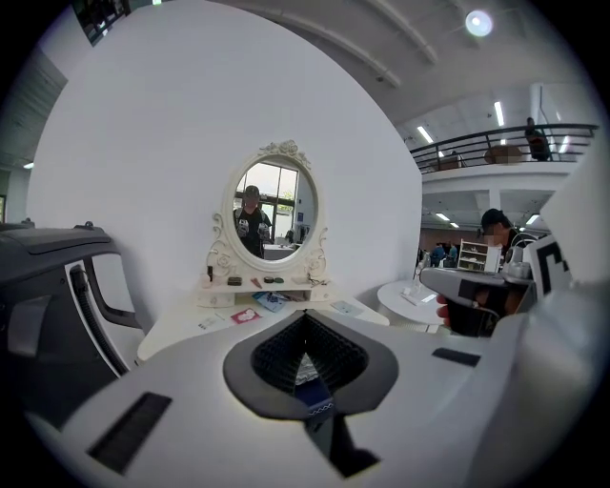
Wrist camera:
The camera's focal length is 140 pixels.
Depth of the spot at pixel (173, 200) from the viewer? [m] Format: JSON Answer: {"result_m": 0.520}
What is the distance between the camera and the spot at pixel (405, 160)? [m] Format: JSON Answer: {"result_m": 1.281}
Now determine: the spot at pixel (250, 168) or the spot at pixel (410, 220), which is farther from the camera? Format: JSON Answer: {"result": "spot at pixel (410, 220)"}
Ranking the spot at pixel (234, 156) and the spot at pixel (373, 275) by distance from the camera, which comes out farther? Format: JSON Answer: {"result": "spot at pixel (373, 275)"}
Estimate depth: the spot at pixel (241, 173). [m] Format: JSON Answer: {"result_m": 0.627}
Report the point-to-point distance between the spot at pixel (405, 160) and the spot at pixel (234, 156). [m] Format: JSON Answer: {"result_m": 1.701}
